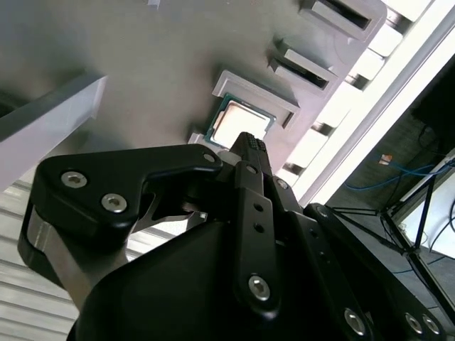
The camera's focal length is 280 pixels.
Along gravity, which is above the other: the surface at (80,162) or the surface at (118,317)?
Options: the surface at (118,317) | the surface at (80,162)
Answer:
the surface at (118,317)
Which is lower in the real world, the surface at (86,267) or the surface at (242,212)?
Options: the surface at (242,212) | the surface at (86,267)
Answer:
the surface at (242,212)
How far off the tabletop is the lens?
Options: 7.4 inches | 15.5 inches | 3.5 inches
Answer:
7.4 inches
